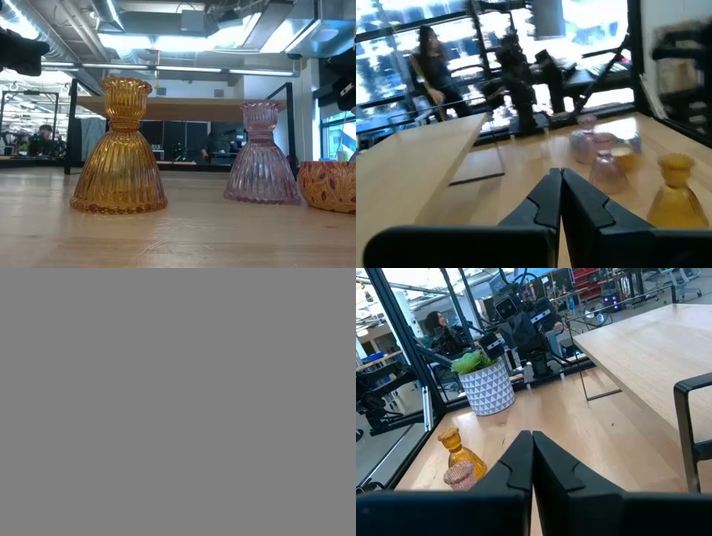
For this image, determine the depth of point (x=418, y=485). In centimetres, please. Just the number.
43.8

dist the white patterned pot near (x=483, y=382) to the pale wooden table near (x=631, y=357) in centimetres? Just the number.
40.7

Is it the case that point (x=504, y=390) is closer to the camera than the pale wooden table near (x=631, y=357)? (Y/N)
N.

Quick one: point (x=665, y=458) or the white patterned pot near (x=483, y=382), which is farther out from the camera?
white patterned pot near (x=483, y=382)

